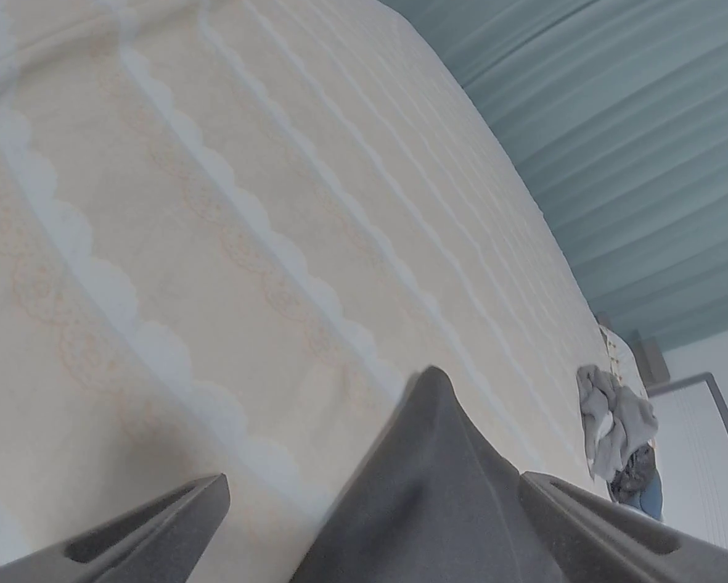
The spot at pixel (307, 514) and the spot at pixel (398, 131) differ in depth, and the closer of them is the spot at pixel (307, 514).
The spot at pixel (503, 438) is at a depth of 230 mm.
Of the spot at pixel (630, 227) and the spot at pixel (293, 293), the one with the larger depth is the spot at pixel (630, 227).
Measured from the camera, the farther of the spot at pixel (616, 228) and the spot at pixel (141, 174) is the spot at pixel (616, 228).
